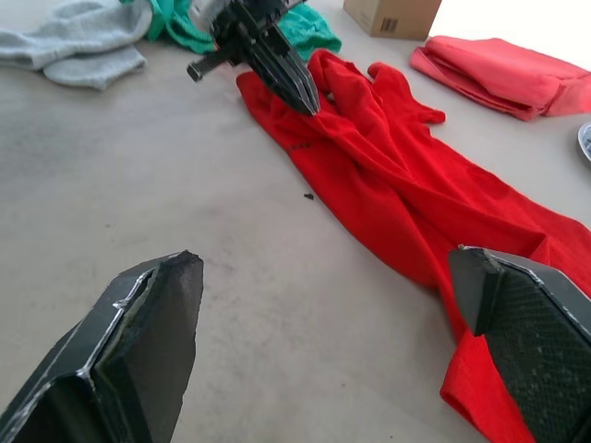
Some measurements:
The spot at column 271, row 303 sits 19.8 cm from the camera.
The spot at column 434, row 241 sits 24.2 cm from the camera.
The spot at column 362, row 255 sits 23.0 cm from the camera.
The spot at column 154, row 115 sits 30.8 cm from the camera.
